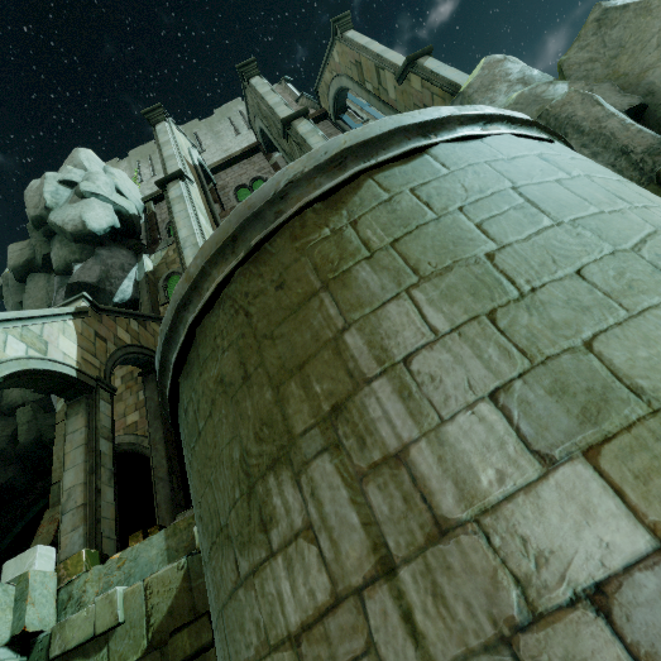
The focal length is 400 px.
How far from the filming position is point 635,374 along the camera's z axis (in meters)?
1.74

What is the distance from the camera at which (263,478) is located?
2.43m

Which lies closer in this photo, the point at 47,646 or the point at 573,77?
the point at 47,646

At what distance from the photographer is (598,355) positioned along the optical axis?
5.99 ft

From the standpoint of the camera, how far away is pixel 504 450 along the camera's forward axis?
174 cm

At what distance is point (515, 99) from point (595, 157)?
288 cm

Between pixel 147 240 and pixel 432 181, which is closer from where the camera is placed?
pixel 432 181

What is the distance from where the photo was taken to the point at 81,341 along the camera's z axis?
35.2ft

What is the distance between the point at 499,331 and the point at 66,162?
86.9 feet

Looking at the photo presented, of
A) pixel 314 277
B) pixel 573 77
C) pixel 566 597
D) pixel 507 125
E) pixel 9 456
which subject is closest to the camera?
pixel 566 597

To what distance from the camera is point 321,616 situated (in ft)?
6.31

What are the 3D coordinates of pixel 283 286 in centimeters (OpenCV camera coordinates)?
(-33, -32, 285)

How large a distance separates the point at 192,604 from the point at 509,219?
622cm

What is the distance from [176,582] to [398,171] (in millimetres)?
6201

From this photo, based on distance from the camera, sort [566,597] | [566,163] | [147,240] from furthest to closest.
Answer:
[147,240] → [566,163] → [566,597]

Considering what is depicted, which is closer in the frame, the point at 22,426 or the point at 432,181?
the point at 432,181

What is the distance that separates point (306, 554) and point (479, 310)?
4.98 feet

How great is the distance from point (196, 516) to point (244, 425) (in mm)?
1355

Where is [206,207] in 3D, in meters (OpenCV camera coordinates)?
(-4.29, -4.27, 13.87)

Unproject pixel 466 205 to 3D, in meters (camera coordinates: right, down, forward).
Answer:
(0.89, -0.82, 2.61)

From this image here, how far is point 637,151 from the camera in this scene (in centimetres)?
590

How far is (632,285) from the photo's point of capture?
2.04m

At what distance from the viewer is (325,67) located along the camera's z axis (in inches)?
783
